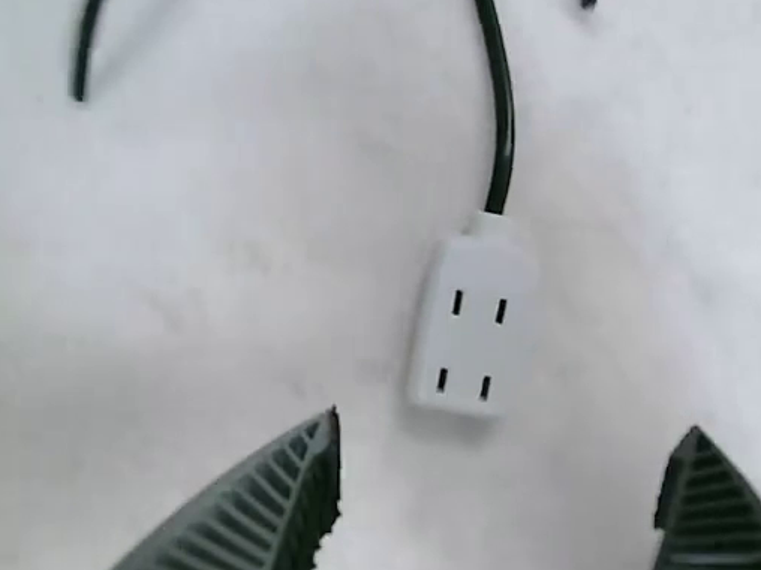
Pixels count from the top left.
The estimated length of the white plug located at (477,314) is 2 in.
